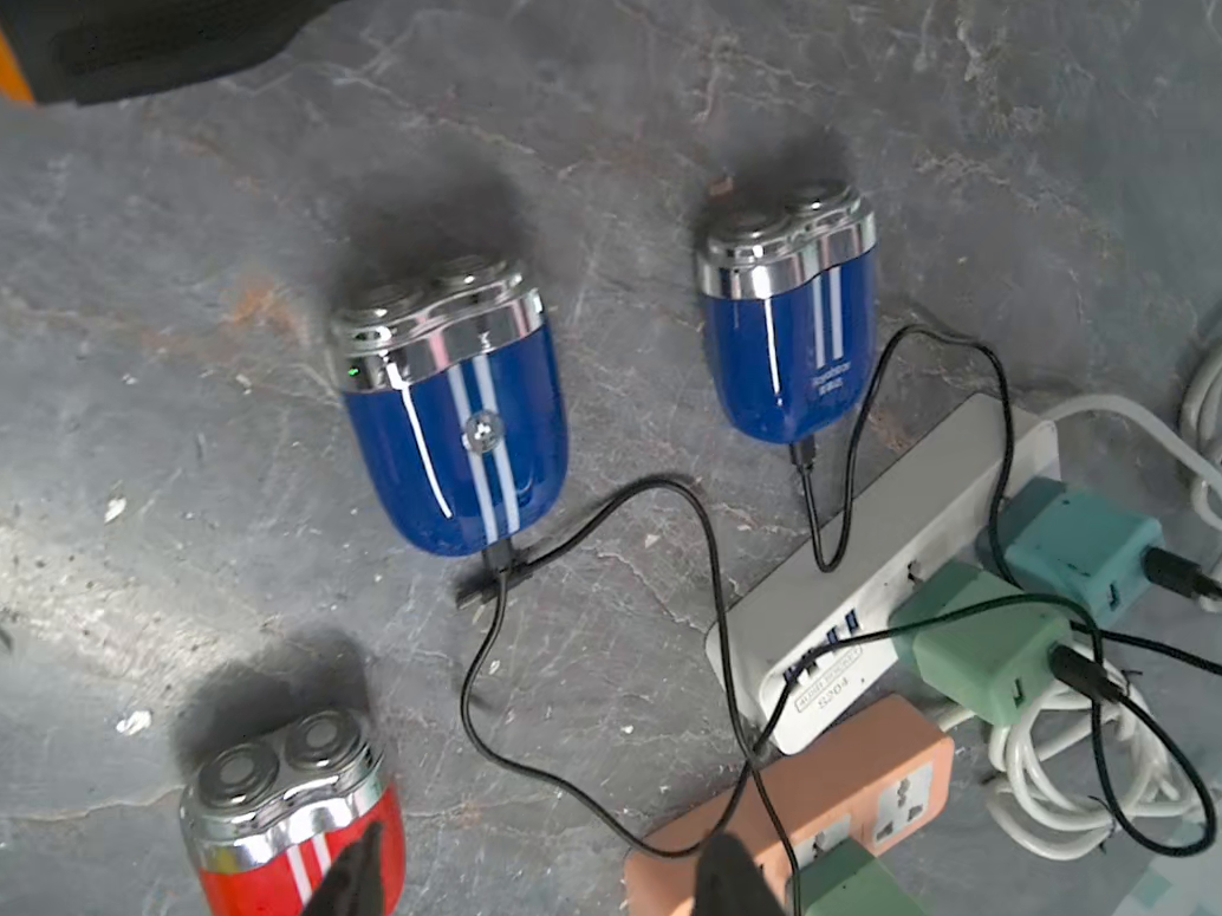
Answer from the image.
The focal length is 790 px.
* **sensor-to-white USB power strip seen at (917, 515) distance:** 301mm
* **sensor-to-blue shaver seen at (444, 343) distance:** 185mm
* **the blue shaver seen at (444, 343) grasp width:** 52mm
